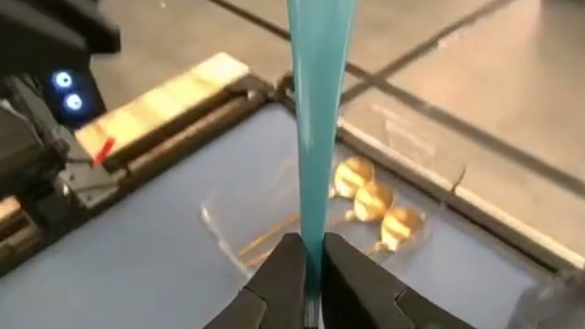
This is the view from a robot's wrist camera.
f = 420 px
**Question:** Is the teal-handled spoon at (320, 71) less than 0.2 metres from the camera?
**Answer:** yep

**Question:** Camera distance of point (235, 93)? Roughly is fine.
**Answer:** approximately 0.7 metres

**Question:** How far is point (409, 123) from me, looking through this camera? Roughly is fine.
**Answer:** approximately 1.9 metres

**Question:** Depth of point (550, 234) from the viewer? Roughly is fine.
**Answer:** approximately 1.5 metres

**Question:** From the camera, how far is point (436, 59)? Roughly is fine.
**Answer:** approximately 2.3 metres

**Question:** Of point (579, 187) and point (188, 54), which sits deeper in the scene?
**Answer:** point (188, 54)

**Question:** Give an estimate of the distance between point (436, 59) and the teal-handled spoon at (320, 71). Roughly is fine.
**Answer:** approximately 2.4 metres

